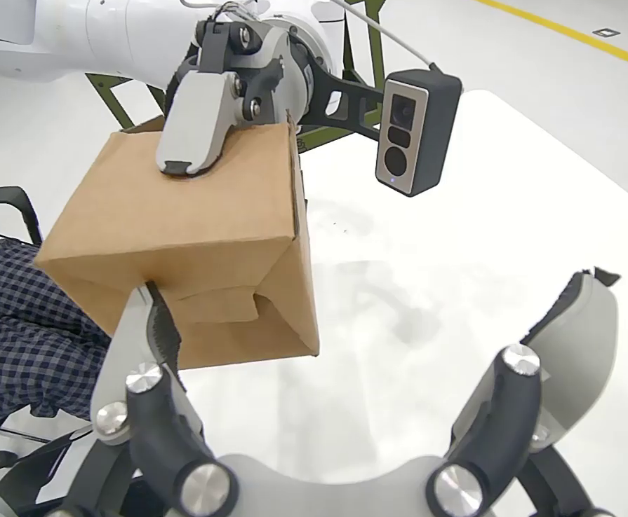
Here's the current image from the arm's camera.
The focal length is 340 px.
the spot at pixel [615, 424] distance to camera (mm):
244
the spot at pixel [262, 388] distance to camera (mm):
371
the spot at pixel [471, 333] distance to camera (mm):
332
